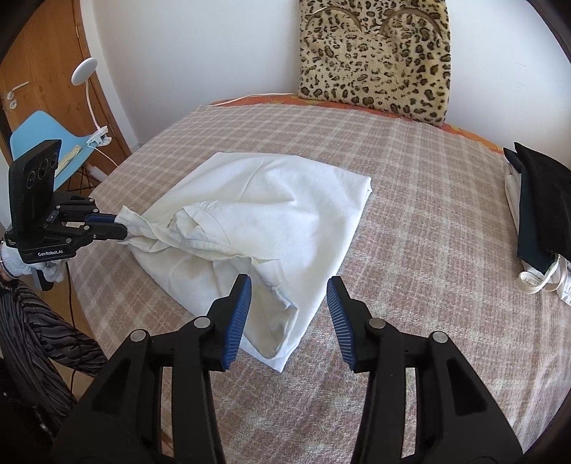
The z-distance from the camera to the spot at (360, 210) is 20.1 cm.
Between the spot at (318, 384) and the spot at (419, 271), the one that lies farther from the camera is the spot at (419, 271).
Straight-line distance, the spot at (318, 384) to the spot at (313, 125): 37.0 cm.
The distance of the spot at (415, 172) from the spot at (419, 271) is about 14.5 cm.
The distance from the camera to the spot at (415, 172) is 23.9 cm.
